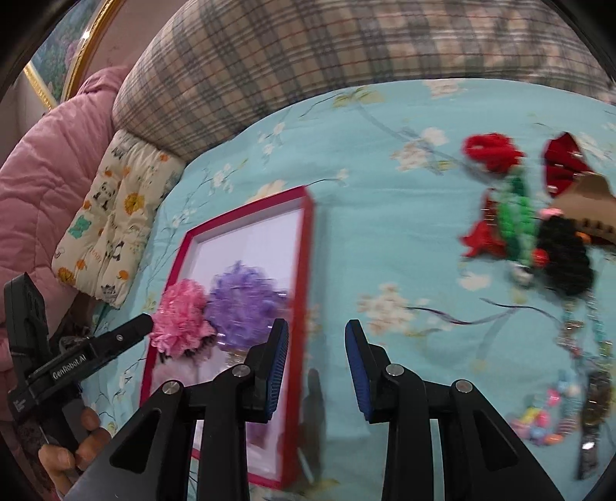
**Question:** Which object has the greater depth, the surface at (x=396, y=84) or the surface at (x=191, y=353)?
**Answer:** surface at (x=396, y=84)

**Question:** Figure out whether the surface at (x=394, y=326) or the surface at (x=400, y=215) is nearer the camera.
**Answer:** surface at (x=394, y=326)

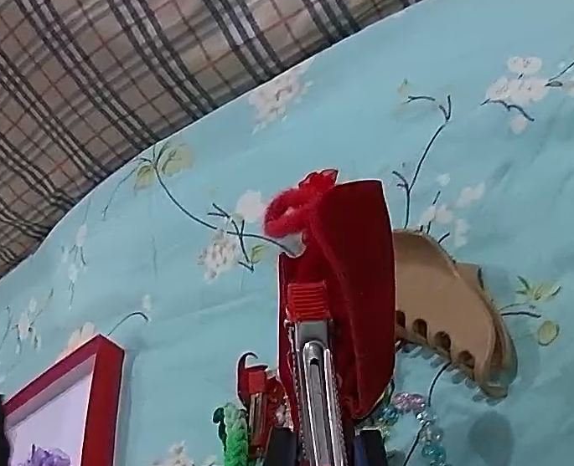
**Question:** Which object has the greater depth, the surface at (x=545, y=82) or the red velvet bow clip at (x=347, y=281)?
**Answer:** surface at (x=545, y=82)

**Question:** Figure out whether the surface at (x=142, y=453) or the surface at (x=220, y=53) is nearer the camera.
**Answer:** surface at (x=142, y=453)

